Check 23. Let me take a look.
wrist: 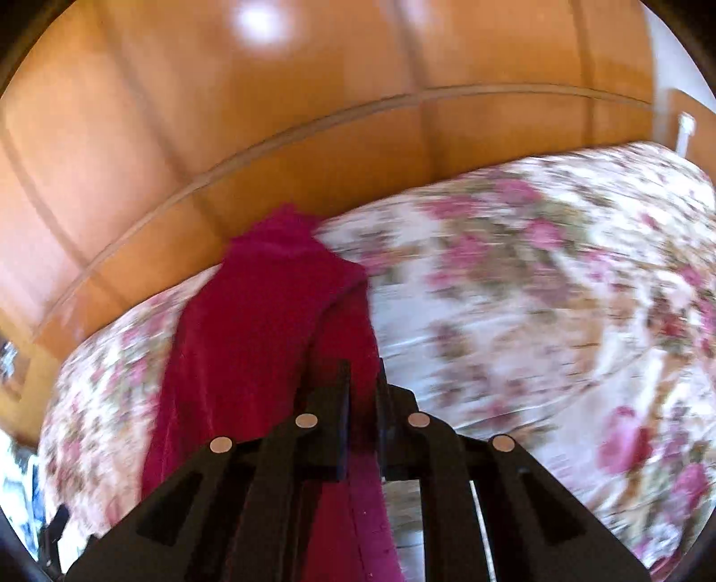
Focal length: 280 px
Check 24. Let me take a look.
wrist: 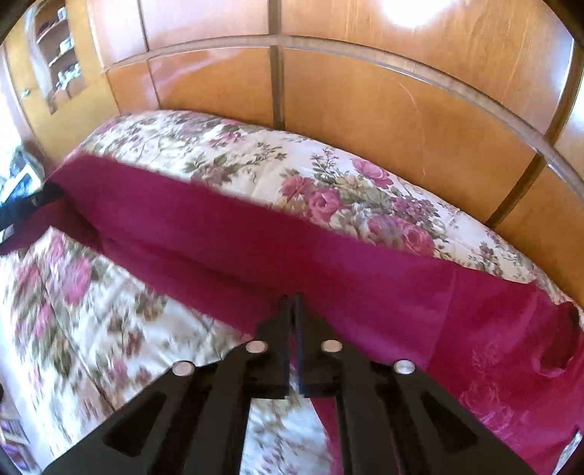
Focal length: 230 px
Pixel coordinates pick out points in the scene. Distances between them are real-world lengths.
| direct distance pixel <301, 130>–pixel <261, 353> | 40.9 cm |
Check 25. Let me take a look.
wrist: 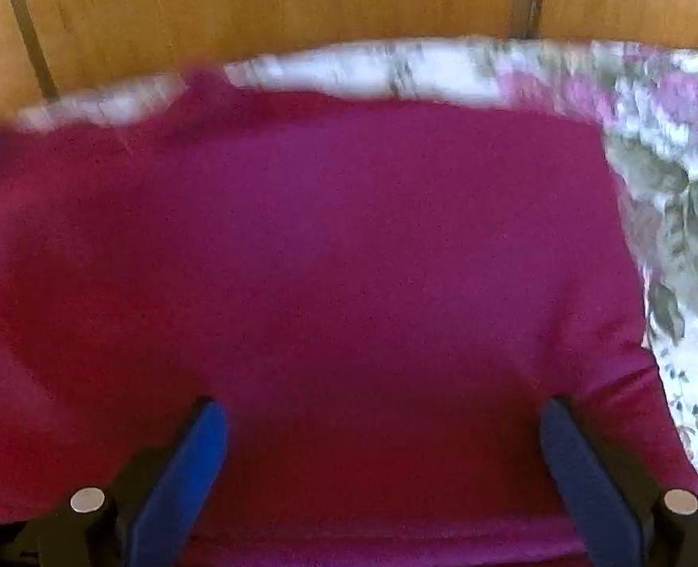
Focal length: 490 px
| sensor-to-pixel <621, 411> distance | 11.6 cm |
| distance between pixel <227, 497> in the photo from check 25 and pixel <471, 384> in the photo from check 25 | 6.8 cm |
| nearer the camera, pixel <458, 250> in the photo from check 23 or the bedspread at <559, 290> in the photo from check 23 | the bedspread at <559, 290> in the photo from check 23 |
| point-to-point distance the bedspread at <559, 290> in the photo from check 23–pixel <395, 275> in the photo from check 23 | 17.5 cm |
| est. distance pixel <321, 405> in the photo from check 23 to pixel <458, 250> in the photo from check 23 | 25.0 cm |
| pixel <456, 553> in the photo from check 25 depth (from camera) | 9.8 cm |
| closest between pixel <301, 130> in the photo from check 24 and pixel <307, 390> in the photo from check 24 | pixel <307, 390> in the photo from check 24 |
